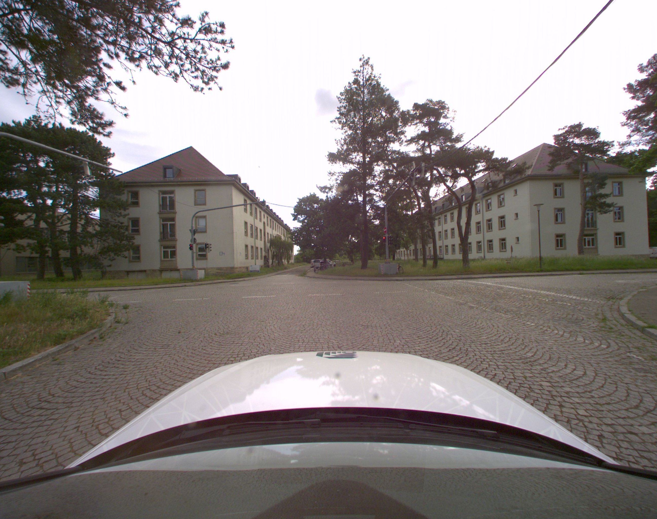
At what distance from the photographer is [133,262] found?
31.2m

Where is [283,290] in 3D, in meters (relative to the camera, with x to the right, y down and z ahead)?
(-2.71, 1.70, 13.26)

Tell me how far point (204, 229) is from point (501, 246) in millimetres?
45288

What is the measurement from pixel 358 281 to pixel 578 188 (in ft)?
124

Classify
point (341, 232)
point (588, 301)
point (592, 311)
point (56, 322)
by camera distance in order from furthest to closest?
1. point (341, 232)
2. point (588, 301)
3. point (592, 311)
4. point (56, 322)

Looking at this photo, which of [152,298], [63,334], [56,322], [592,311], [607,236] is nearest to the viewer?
[63,334]

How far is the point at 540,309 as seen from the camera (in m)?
7.18

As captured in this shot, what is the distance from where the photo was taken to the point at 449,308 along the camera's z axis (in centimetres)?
743

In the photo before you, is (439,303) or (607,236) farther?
(607,236)

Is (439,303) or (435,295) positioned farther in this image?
(435,295)

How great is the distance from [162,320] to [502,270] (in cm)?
2275

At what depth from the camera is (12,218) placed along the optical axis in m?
24.3

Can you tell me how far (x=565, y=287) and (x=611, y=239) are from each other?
35.7 meters

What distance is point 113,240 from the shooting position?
3125 centimetres

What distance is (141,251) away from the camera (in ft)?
103

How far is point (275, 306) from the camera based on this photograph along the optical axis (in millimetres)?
8515

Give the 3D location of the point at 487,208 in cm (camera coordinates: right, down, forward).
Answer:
(2657, -851, 4238)

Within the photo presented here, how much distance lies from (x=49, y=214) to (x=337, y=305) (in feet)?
104

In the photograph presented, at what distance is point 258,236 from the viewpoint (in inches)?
1723

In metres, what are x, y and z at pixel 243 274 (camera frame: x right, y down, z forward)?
(-10.59, 1.91, 29.04)

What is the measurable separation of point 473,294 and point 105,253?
33132 millimetres

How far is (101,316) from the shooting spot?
686 centimetres

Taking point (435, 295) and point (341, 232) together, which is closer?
point (435, 295)
